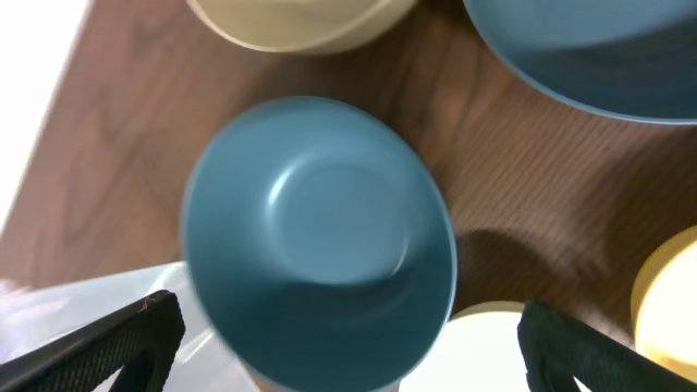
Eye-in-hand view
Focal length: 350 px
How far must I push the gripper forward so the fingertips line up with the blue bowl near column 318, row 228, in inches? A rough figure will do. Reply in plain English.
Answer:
For the fingertips to be even with the blue bowl near column 318, row 228, the arm must advance 6 inches.
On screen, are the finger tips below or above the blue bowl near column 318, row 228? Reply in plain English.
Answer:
In the image, the finger tips are below the blue bowl near column 318, row 228.
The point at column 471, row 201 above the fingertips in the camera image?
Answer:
Yes.
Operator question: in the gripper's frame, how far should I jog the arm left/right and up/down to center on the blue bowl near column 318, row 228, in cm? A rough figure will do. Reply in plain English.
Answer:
The alignment correction needed for the blue bowl near column 318, row 228 in gripper coordinates is 2 centimetres to the left and 6 centimetres down.
